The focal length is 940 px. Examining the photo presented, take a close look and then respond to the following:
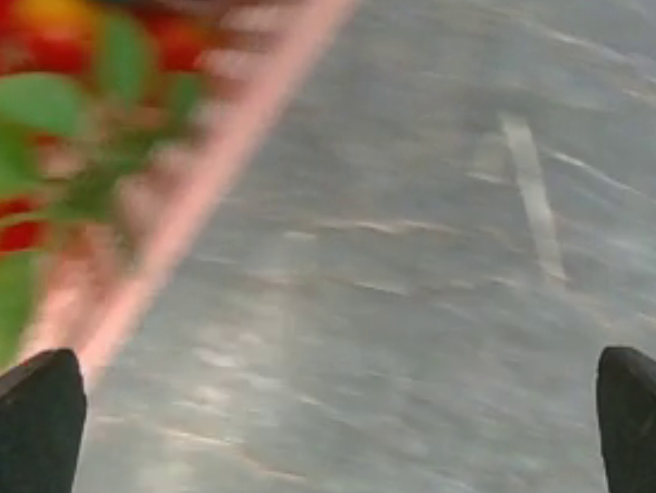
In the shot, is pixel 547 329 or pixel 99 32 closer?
pixel 99 32

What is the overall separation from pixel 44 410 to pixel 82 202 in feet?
0.39

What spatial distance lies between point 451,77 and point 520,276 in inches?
3.08

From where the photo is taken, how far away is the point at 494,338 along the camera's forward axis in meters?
0.35

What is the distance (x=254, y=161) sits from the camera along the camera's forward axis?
0.31m

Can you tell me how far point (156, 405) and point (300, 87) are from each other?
116 millimetres

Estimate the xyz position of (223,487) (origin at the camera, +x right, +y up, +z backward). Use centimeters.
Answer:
(-3.6, -8.4, -32.7)

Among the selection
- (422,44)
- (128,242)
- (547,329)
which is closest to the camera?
(128,242)

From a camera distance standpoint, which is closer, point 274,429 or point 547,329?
point 274,429

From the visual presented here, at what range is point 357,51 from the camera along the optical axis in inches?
12.20

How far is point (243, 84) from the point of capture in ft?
0.74

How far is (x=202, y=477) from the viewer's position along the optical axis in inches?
12.76

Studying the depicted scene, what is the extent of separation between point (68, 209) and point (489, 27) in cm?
16.0

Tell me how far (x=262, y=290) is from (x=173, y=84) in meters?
0.10

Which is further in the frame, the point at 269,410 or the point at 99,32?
the point at 269,410

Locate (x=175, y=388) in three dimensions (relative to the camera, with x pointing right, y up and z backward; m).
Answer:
(-0.051, -0.048, -0.315)

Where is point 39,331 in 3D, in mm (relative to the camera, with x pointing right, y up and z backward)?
(-74, -22, -242)

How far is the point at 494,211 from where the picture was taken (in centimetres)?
33.5

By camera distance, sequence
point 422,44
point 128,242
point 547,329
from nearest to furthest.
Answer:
point 128,242, point 422,44, point 547,329

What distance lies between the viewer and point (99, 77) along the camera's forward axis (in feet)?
0.77

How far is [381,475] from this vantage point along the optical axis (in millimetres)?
344

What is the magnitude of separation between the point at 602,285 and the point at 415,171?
0.296 ft

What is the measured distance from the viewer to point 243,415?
12.75 inches
